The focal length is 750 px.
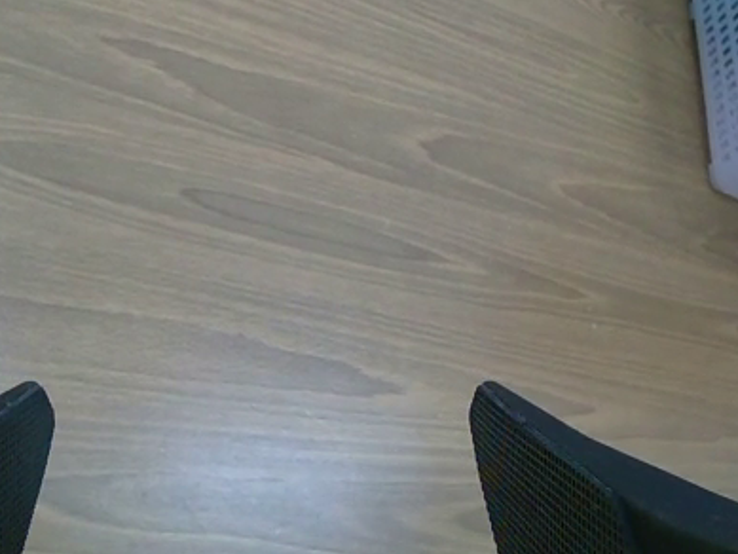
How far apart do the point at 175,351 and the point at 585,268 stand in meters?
0.277

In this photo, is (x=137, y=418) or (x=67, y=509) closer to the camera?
(x=67, y=509)

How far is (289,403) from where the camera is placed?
0.355m

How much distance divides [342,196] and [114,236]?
0.129 meters

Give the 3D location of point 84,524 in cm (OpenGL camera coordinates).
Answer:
(-11.7, -10.2, -29.0)

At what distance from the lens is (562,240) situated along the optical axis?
487 mm

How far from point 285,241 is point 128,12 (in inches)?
5.65

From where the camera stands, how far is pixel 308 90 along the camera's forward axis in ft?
1.379

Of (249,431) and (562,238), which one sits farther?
(562,238)

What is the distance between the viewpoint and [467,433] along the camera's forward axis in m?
0.403

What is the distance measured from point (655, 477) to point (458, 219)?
354 millimetres

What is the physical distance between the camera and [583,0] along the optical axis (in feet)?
1.896

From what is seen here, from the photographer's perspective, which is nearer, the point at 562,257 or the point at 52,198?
the point at 52,198

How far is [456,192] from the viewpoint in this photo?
45.3 centimetres

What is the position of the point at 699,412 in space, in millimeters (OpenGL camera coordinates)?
(213, -89, -502)

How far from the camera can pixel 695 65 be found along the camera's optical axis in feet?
2.060

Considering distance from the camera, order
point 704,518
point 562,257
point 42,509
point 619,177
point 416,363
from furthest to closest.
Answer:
point 619,177, point 562,257, point 416,363, point 42,509, point 704,518

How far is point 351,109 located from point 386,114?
0.023 metres

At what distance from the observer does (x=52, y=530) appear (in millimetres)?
283

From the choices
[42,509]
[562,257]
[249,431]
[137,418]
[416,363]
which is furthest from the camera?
[562,257]

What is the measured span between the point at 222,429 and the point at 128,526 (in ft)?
0.196

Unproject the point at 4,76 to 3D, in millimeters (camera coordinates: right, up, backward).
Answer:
(-169, 93, -332)

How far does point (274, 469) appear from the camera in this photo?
340mm
